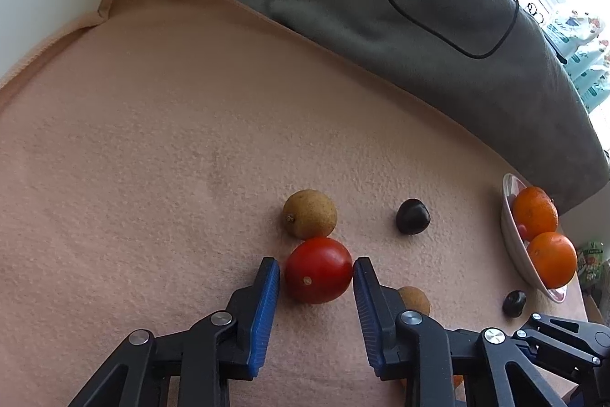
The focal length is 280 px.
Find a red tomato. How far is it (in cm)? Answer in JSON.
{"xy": [317, 273], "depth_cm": 11.4}
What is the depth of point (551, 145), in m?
0.330
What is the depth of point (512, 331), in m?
0.187
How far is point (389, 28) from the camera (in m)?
0.242
